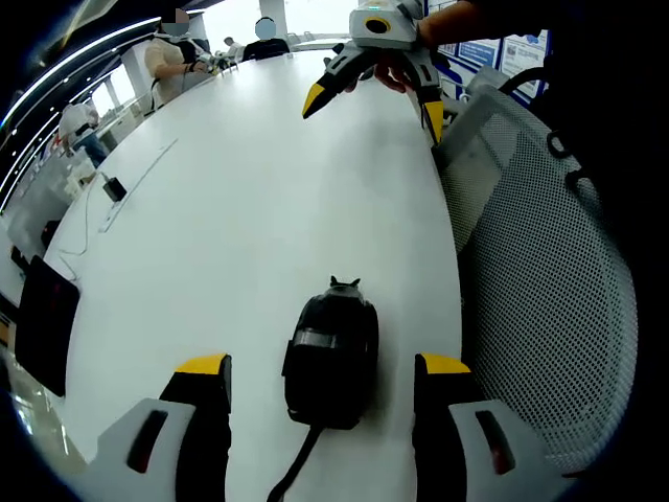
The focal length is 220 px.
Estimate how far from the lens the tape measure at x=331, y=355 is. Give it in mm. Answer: 90
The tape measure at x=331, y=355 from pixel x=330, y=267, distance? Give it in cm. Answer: 13.4
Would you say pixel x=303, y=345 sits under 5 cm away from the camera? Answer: No
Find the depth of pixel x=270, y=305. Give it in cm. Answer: 20.2
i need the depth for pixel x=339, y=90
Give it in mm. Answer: 222
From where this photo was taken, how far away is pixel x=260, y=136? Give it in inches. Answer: 14.4
